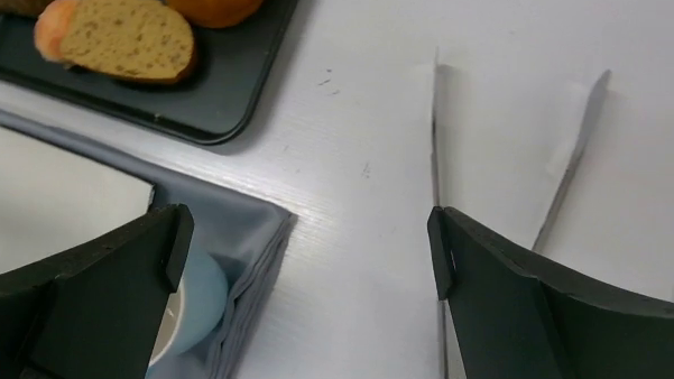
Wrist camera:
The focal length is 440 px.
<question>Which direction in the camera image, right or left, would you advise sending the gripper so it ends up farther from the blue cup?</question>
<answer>right</answer>
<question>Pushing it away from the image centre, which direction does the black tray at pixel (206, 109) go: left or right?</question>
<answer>left</answer>
